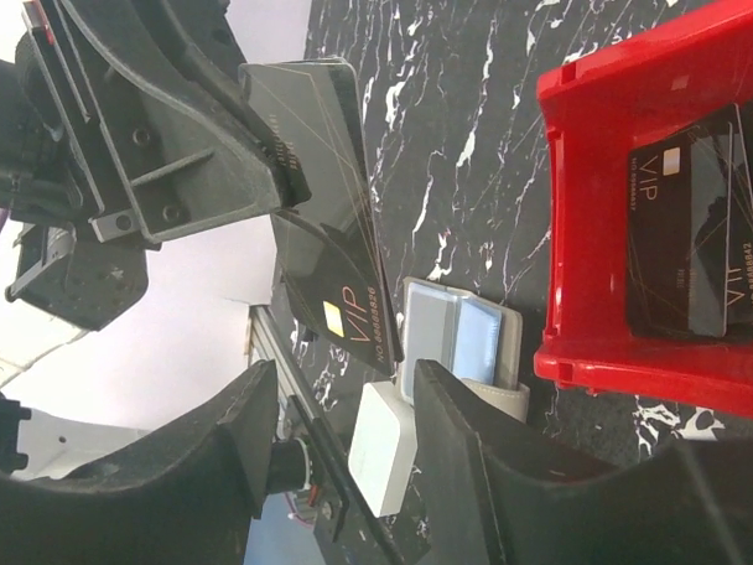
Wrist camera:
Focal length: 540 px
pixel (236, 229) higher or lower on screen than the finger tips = higher
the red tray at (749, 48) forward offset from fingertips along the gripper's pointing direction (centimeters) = 7.9
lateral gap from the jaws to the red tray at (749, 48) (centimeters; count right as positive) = 12.4
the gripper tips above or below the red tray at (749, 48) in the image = below
